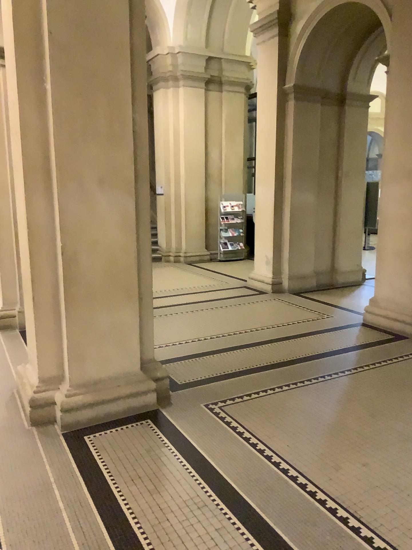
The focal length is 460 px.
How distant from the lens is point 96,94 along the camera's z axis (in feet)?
10.0

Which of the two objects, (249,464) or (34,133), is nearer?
(249,464)

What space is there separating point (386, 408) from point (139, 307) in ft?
6.60

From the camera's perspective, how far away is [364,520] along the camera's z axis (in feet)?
7.49

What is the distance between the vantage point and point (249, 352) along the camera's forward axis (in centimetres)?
464

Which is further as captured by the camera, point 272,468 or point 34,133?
point 34,133

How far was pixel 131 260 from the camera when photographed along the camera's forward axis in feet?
11.1

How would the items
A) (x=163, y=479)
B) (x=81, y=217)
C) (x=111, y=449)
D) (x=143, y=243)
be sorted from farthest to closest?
(x=143, y=243) > (x=81, y=217) > (x=111, y=449) > (x=163, y=479)

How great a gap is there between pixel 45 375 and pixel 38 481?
90cm

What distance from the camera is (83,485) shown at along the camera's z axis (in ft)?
8.41

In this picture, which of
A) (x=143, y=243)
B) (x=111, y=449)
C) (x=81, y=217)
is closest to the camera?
(x=111, y=449)

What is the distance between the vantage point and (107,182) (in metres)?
3.19

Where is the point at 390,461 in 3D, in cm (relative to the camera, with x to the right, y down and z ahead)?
(113, 117, 277)

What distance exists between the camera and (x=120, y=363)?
11.3 feet

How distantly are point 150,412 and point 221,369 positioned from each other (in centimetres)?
100

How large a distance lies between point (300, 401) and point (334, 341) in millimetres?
1503

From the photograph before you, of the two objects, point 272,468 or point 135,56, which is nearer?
point 272,468

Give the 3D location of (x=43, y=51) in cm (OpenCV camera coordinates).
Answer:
(-107, -143, 299)

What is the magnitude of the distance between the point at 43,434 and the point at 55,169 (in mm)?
1818

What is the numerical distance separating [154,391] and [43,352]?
35.0 inches

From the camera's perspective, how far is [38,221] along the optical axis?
326cm

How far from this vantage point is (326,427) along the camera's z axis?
3154 mm

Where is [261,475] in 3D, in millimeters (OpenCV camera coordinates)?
(329, 1194, 2645)
